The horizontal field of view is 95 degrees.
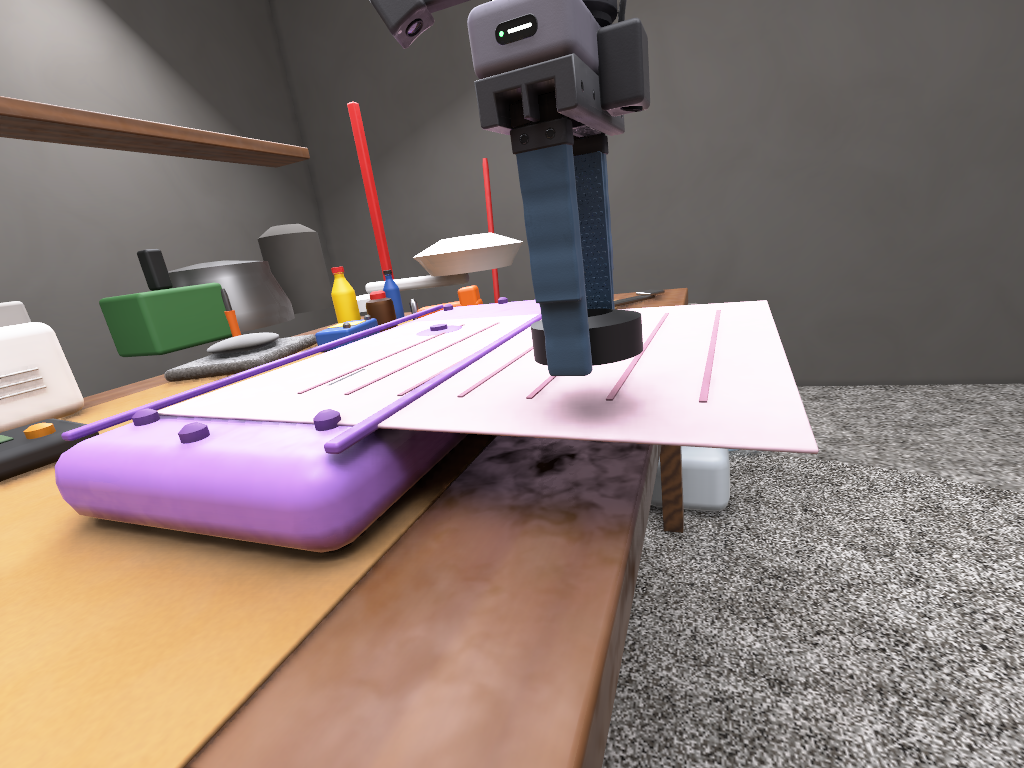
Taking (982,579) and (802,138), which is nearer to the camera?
(982,579)

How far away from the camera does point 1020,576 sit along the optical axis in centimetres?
115.7

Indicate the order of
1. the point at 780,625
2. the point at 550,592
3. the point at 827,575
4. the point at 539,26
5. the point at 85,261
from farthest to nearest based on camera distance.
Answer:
the point at 85,261 > the point at 827,575 > the point at 780,625 > the point at 550,592 > the point at 539,26

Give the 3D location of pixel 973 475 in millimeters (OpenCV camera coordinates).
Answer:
(1537, 305, 1574)

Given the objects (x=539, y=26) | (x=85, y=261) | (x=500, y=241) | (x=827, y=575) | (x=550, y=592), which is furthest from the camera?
(x=85, y=261)

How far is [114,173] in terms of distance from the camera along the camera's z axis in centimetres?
215.0

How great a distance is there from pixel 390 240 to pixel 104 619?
10.221ft

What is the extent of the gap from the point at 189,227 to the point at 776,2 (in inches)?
118.15

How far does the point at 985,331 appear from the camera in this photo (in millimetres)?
2187

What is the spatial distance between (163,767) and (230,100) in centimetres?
338.2

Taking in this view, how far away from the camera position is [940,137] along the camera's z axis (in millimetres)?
2036

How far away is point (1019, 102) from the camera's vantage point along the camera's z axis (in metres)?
1.919

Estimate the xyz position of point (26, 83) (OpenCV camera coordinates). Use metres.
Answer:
(-1.927, -1.193, 1.875)

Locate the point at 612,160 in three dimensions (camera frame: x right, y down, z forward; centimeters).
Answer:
(53.6, -119.3, 252.2)

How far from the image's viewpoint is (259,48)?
2.867m

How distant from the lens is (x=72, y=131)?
116.8 cm

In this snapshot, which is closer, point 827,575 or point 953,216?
point 827,575

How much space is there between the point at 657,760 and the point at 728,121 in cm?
254.3

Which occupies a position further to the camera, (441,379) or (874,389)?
(874,389)

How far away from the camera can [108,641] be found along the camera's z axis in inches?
10.88

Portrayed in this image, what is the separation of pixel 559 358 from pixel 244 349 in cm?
104.1

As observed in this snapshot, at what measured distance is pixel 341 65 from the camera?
289.5 cm

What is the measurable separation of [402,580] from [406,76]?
318.6 cm
